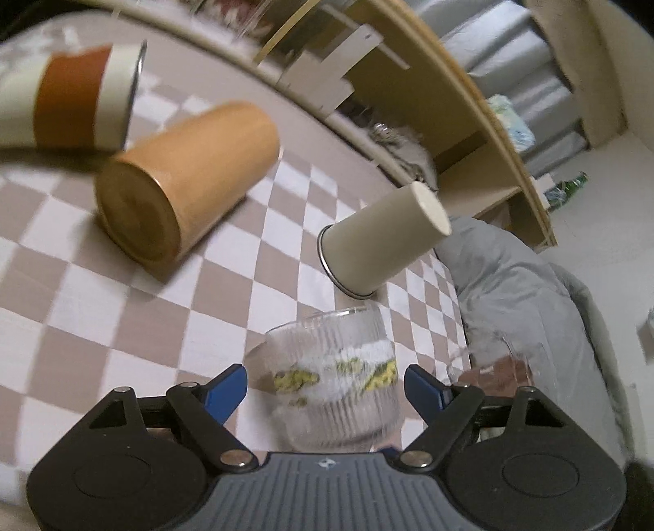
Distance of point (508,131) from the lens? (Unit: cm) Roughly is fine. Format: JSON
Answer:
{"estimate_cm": 63}
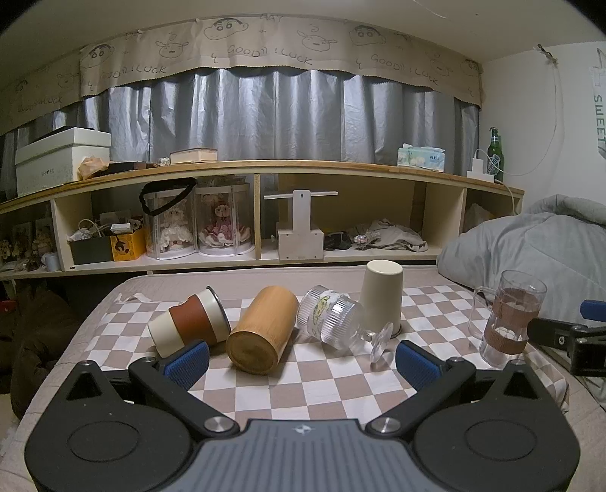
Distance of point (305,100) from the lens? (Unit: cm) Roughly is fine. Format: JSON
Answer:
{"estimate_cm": 92}
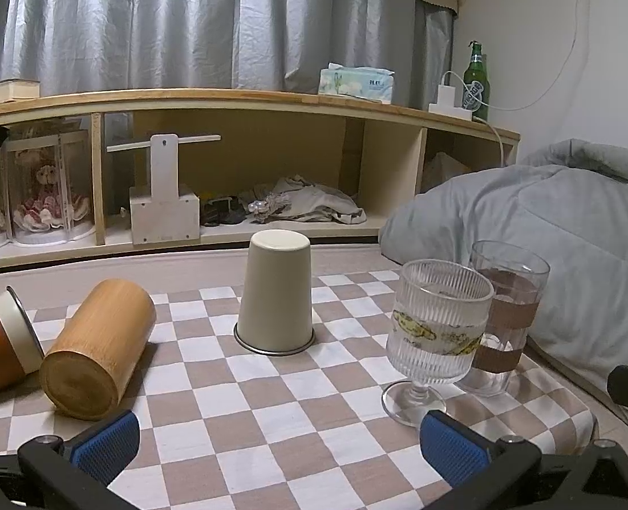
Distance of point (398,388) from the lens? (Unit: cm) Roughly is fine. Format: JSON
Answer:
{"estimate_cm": 36}
